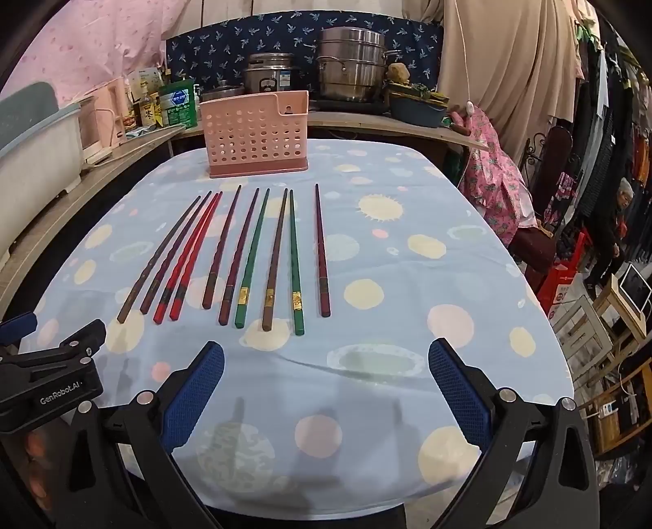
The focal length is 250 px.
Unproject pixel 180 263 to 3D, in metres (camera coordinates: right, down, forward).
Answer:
(-0.161, -0.011, 0.243)

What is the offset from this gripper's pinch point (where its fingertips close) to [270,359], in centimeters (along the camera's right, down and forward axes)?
(-4.3, 2.7, 4.7)

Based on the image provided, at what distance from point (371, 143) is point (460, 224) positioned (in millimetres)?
395

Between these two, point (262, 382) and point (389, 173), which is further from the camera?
point (389, 173)

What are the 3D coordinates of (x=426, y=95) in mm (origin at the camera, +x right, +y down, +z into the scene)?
(337, -608, 652)

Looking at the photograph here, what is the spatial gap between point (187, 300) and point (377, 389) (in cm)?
18.3

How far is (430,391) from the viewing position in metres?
0.158

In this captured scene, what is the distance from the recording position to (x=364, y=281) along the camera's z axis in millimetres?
235

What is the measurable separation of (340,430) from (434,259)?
7.91 inches

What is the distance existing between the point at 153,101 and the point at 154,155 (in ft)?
1.699

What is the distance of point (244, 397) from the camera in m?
0.153

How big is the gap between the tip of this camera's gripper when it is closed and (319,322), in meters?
0.072

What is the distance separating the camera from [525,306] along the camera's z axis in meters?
0.212

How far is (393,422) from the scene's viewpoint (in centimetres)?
14.3

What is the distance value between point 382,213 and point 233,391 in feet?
0.899

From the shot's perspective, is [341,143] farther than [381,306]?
Yes

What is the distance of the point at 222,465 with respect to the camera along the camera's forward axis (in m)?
0.115

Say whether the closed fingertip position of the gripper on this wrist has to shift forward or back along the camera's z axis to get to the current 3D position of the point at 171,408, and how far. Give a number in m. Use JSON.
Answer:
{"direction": "back", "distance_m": 0.068}

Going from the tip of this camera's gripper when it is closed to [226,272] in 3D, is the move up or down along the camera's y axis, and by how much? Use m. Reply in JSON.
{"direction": "up", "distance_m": 0.037}

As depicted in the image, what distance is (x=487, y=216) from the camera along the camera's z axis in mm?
883

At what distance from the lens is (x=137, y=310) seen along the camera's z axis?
0.197 meters

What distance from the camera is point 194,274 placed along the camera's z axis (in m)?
0.236

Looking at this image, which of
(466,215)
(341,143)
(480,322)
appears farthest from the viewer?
(341,143)

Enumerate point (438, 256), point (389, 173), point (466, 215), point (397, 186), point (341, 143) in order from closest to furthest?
point (438, 256)
point (466, 215)
point (397, 186)
point (389, 173)
point (341, 143)

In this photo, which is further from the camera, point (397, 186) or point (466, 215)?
point (397, 186)

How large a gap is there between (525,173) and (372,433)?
1.541 m

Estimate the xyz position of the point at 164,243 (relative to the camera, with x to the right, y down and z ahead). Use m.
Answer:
(-0.205, -0.037, 0.270)
